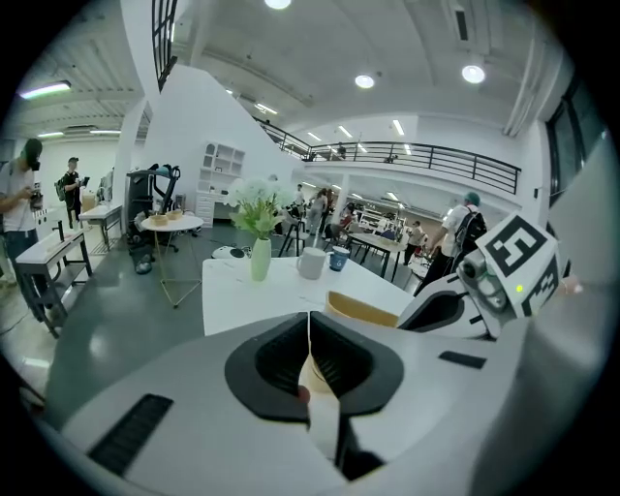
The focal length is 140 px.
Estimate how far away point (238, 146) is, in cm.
292.9
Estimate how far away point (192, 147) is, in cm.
219.2
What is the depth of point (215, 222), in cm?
326.2
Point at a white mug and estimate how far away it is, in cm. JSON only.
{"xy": [311, 263], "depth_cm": 48.4}
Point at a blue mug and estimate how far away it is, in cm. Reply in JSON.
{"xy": [339, 257], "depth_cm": 58.5}
